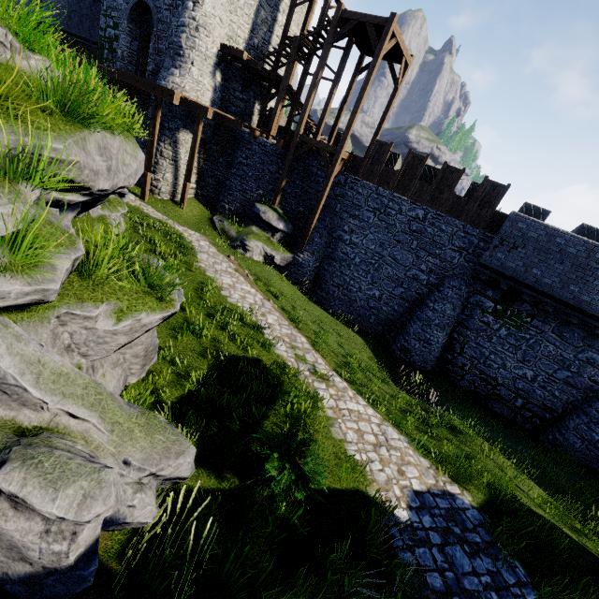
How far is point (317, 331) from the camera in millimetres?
13516

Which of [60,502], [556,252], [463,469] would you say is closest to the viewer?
[60,502]

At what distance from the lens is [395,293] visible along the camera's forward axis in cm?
1738

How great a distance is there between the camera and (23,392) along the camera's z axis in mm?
2602

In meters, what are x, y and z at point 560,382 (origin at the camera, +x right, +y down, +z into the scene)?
(12.33, 3.92, 14.17)

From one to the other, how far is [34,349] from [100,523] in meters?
1.65

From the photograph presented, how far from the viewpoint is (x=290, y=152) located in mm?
17719

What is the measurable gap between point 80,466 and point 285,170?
18190mm

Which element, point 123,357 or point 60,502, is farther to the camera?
point 123,357

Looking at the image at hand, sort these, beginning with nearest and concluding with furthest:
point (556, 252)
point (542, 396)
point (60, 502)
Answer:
point (60, 502), point (556, 252), point (542, 396)

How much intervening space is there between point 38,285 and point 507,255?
1654 cm

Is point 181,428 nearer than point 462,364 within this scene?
Yes

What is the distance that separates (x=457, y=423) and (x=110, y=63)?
2970 cm

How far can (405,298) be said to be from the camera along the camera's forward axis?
674 inches

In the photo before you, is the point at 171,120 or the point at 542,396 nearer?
the point at 542,396

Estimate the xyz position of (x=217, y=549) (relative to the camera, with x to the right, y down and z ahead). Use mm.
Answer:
(-1125, 3438, 4113)

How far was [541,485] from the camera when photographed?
9.29 meters

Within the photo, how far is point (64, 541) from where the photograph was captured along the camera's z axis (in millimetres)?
2359

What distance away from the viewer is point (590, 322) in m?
12.9

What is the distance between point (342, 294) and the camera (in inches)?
752

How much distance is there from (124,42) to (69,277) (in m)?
23.9

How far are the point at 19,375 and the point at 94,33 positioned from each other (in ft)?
110

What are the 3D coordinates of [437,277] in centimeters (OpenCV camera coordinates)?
(740, -118, 1606)
